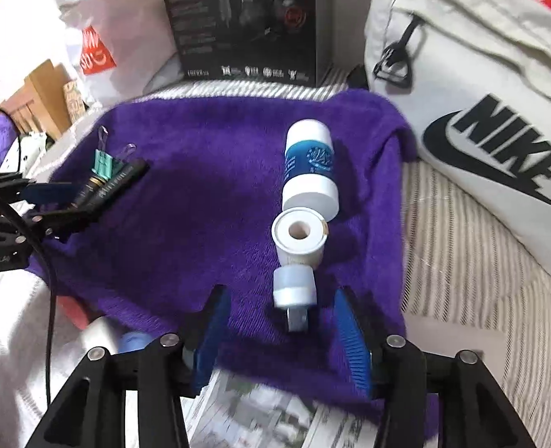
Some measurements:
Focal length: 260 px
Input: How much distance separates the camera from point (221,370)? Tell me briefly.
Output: Point (221,370) sits 13.2 cm from the camera.
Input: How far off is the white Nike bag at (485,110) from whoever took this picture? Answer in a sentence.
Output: The z-distance from the camera to the white Nike bag at (485,110) is 12.0 cm.
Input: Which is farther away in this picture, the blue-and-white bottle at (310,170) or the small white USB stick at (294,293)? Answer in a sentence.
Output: Of the blue-and-white bottle at (310,170) and the small white USB stick at (294,293), the one farther from the camera is the blue-and-white bottle.
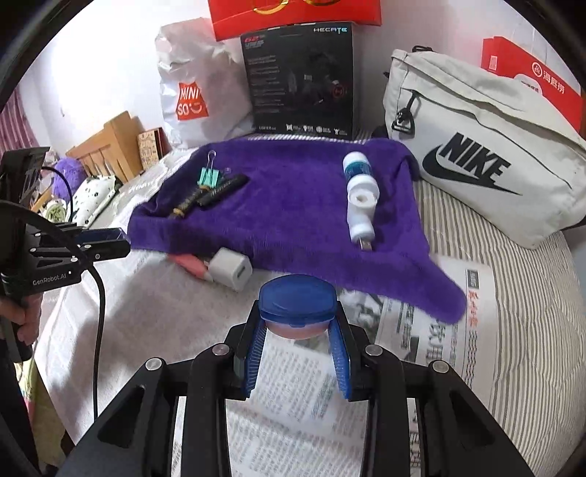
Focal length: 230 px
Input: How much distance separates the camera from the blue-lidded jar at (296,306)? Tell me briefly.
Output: The blue-lidded jar at (296,306) sits 9.5 cm from the camera.
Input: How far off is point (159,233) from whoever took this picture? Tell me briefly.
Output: The z-distance from the camera to point (159,233) is 22.2 cm.
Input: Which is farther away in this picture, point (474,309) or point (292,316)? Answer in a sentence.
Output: Of point (474,309) and point (292,316), the one farther from the camera is point (474,309).
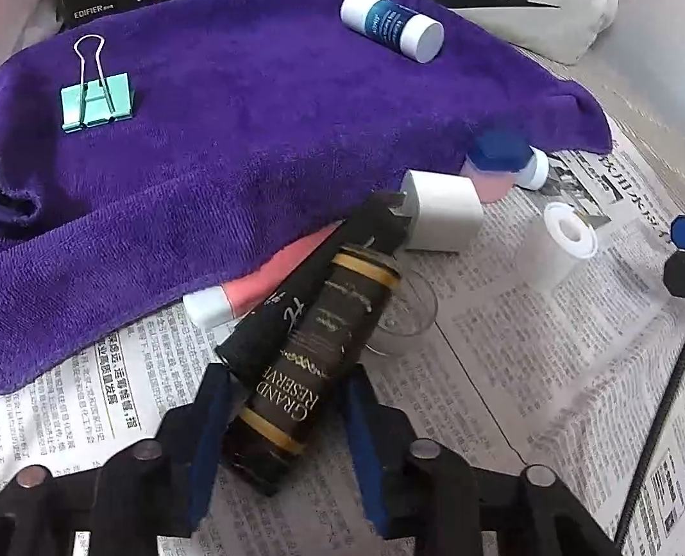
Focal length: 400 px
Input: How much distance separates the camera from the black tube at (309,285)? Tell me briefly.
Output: The black tube at (309,285) sits 12.7 cm from the camera.
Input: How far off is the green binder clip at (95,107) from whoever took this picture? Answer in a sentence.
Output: The z-distance from the camera to the green binder clip at (95,107) is 17.1 cm.
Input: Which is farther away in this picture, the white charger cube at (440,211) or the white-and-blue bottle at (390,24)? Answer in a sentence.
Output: Of the white charger cube at (440,211) and the white-and-blue bottle at (390,24), the one farther from the camera is the white-and-blue bottle.
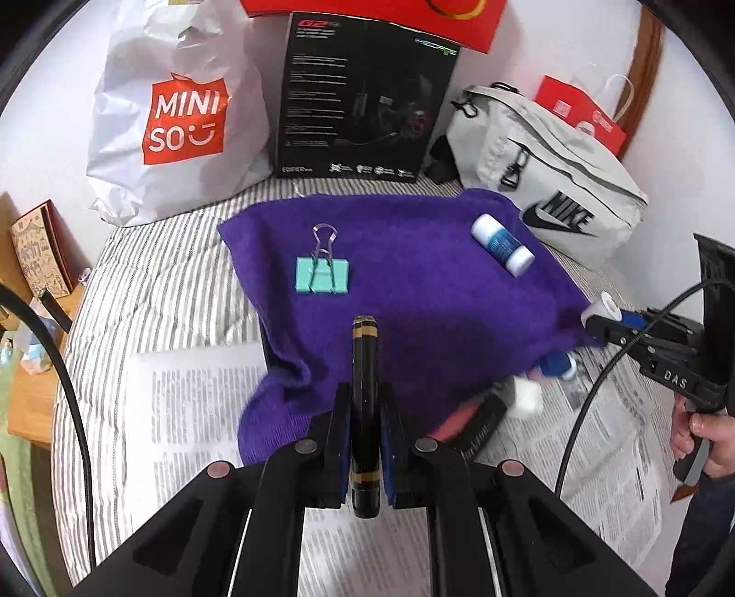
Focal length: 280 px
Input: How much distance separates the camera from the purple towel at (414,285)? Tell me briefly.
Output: The purple towel at (414,285) sits 25.3 cm from the camera.
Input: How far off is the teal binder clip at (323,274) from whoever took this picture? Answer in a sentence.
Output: The z-distance from the camera to the teal binder clip at (323,274) is 22.4 cm.
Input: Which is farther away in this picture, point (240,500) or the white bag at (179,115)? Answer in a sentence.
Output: Of point (240,500) and the white bag at (179,115), the one farther from the camera is the white bag at (179,115).
